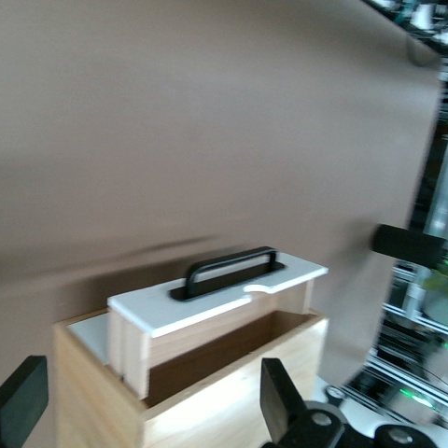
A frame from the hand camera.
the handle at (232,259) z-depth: 0.444 m.
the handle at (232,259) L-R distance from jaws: 0.076 m to the right.
